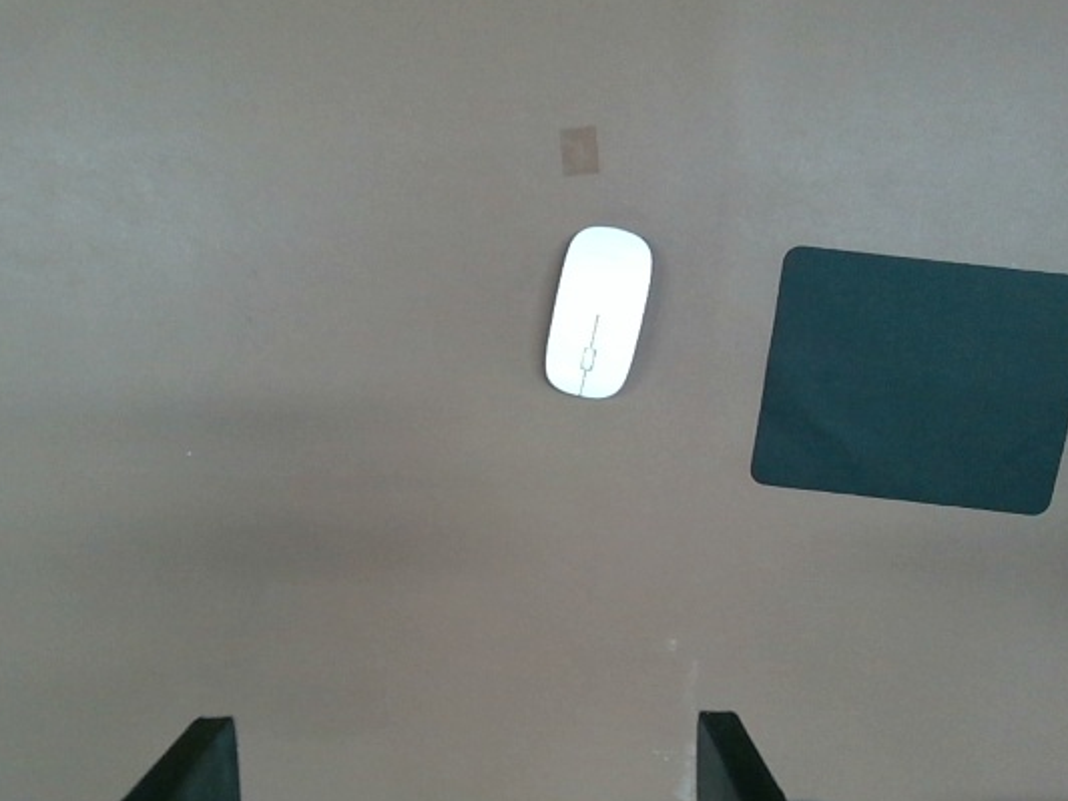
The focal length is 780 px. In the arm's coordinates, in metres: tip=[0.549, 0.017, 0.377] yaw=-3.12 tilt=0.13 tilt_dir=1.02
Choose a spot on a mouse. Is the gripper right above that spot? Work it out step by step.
Mouse: at (597, 312)
Where the gripper would land: (544, 414)
Gap right in the image ≈ 0.037 m
Gap up in the image ≈ 0.070 m
Image right, in the arm's axes = (cos(yaw), sin(yaw)) = (cos(-3.12), sin(-3.12)) = (-1.000, -0.022)
Image up, in the arm's axes = (-sin(yaw), cos(yaw)) = (0.022, -1.000)
Move = gap right × image right + gap up × image up = 0.037 × (-1.000, -0.022) + 0.070 × (0.022, -1.000) = (-0.035, -0.071) m
New position = tip + move = (0.549, 0.017) + (-0.035, -0.071) = (0.514, -0.054) m
Distance to move = √((-0.035)² + (-0.071)²) = 0.079 m
Lined up (within 0.02 m)? 0.079 ≥ 0.02, so no
